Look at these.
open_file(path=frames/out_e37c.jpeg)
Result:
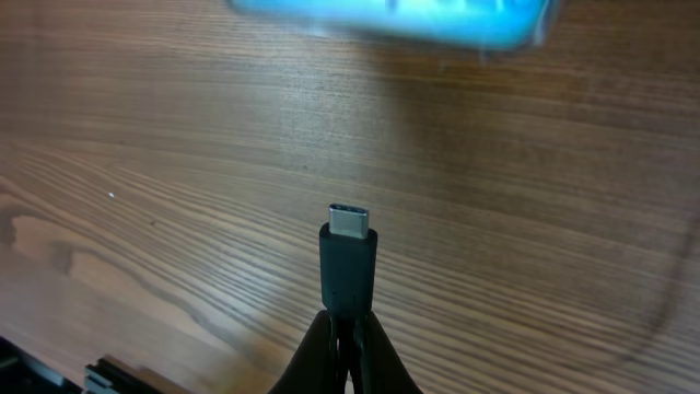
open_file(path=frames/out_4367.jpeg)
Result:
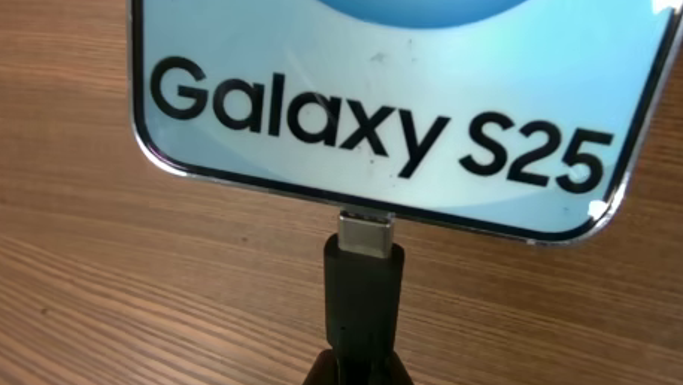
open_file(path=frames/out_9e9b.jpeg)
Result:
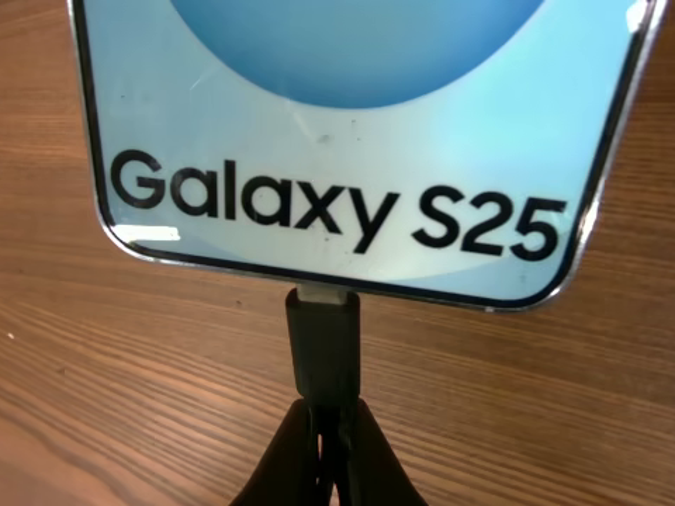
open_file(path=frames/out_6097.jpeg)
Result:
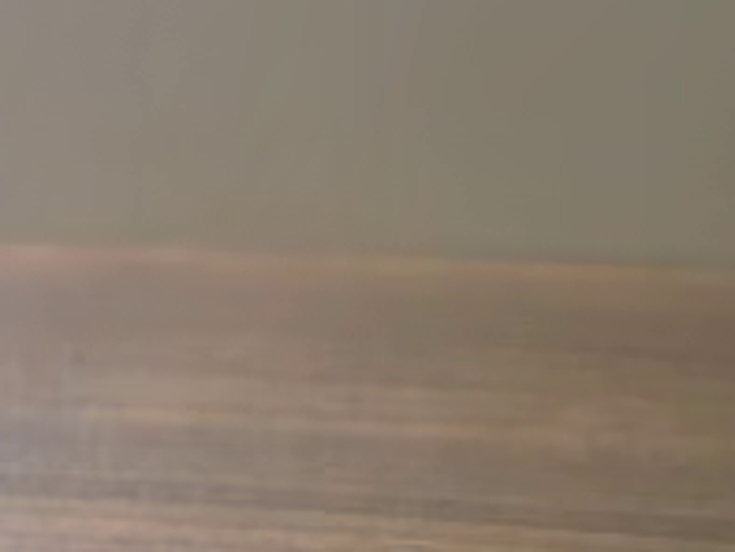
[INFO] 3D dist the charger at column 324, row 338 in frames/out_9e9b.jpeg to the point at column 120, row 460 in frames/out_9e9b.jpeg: 0.346 metres
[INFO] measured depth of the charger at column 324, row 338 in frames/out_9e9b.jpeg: 0.077 metres
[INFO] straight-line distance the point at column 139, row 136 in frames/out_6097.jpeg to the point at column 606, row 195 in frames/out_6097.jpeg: 0.252 metres
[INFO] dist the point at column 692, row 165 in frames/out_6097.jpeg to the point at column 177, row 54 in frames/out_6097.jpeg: 0.273 metres
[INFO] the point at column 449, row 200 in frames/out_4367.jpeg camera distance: 0.065 metres
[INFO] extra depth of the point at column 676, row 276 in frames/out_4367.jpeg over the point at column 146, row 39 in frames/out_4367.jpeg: 0.144 metres
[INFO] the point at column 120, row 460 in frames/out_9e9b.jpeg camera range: 0.345 metres
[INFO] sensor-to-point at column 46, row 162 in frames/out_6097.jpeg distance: 0.722 metres
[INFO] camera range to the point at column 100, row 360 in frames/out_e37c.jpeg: 0.419 metres
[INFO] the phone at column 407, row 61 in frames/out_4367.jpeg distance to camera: 0.061 metres
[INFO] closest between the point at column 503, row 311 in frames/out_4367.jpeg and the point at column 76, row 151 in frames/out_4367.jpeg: the point at column 503, row 311 in frames/out_4367.jpeg
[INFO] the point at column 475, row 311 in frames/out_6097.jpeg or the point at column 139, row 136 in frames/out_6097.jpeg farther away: the point at column 139, row 136 in frames/out_6097.jpeg
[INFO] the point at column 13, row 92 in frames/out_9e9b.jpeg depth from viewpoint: 0.372 metres
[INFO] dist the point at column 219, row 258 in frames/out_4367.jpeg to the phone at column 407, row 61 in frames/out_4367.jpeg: 0.265 metres
